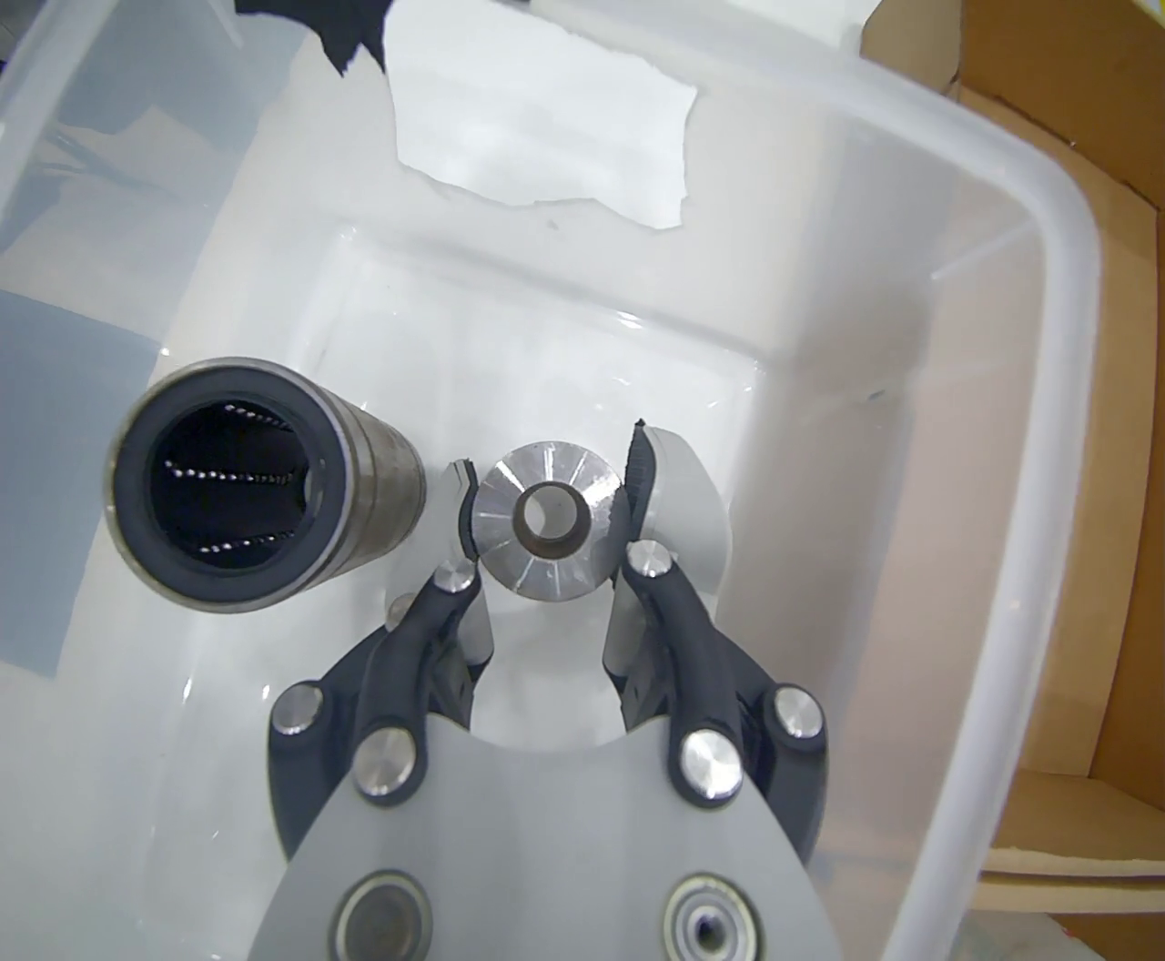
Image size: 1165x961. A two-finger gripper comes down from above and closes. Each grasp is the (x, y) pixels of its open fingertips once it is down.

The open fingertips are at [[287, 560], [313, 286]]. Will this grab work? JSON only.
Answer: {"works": false, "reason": "finger_hits_object"}

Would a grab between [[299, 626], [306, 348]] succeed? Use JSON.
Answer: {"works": true}

